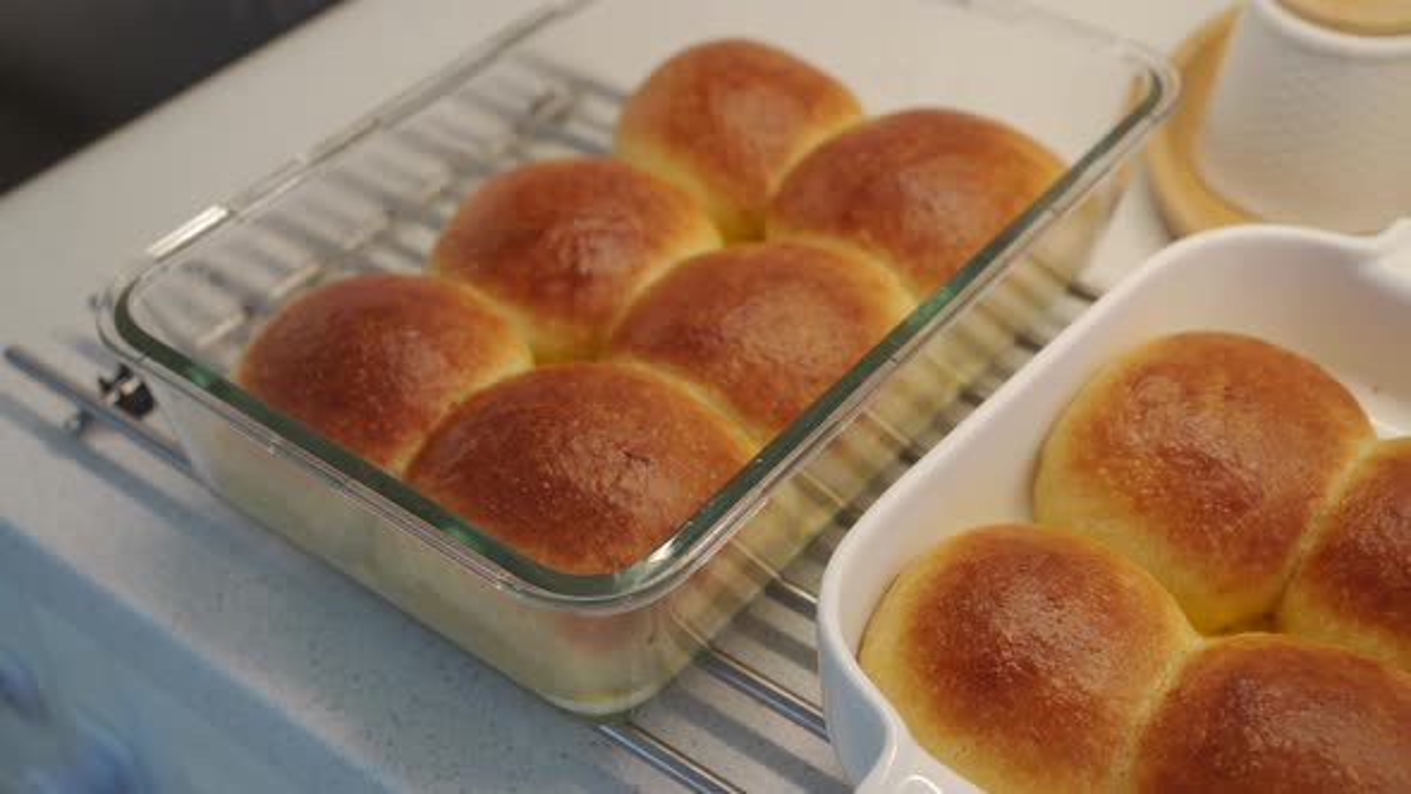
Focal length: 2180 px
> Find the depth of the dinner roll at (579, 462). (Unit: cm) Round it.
50 cm
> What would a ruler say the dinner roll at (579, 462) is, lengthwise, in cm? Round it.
8 cm
